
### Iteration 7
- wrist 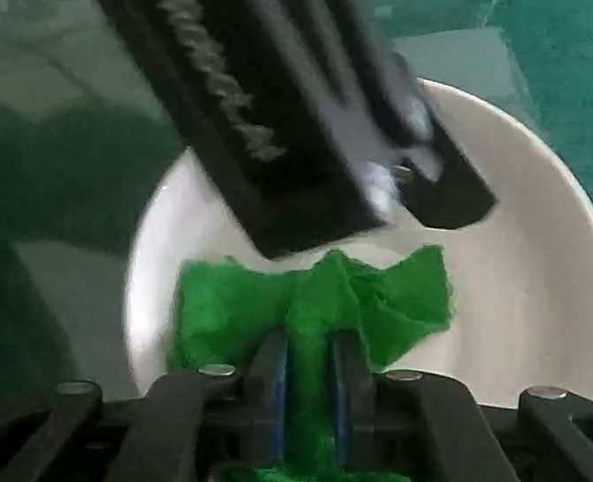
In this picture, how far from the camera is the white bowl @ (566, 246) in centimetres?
16.9 cm.

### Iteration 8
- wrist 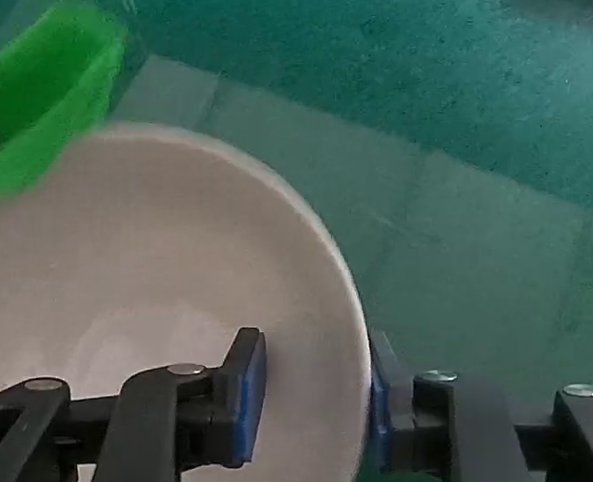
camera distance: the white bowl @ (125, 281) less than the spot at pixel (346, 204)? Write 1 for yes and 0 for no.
1
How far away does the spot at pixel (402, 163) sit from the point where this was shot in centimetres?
20.7 cm.
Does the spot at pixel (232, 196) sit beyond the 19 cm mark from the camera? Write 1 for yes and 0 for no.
0
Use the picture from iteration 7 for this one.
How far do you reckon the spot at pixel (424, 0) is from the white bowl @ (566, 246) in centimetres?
12.1 cm.
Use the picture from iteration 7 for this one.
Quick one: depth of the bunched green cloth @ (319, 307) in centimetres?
14.3 cm.
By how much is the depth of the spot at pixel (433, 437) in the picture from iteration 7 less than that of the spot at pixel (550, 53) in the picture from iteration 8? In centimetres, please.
13.7 cm.
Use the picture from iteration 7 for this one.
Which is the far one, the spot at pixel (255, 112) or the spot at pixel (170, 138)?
The spot at pixel (170, 138).
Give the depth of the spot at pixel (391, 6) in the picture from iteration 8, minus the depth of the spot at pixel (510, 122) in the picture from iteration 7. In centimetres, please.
6.2 cm.
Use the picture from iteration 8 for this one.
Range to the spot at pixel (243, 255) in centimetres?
14.6 cm.
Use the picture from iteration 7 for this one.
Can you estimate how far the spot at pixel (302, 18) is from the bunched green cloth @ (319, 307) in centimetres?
7.1 cm.
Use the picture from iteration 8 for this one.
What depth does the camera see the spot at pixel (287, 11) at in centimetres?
23.1 cm.
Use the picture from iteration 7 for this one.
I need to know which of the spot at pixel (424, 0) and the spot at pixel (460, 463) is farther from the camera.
The spot at pixel (424, 0).
